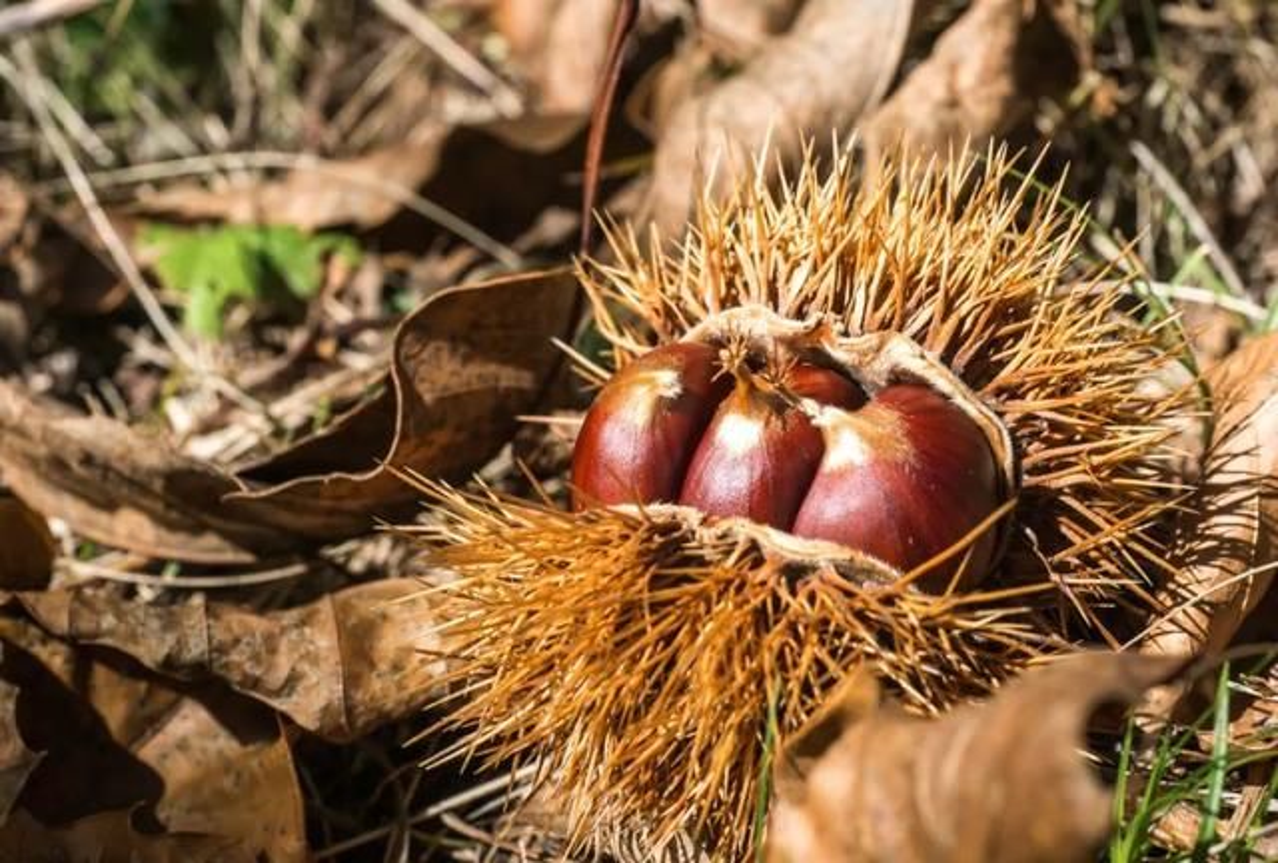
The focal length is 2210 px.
[request] How far is the green leaf at (240, 266) from me, looking through this camera? A rough figure will do. Tell me briefly.
[reply] 40 centimeters from the camera.
[request] How far is the curled dry leaf at (274, 648) from me, looking through this camera? A rough figure will do. Tell me briefly.
[reply] 32 centimeters from the camera.
[request] How far is the surface at (398, 198) from me, looking through this camera? A rough figure will do. Tell me briefly.
[reply] 41 centimeters from the camera.
[request] How far is the brown chestnut nut at (903, 482) from me, looking through this camera? A rough figure will do. Tell me briefly.
[reply] 27 centimeters from the camera.
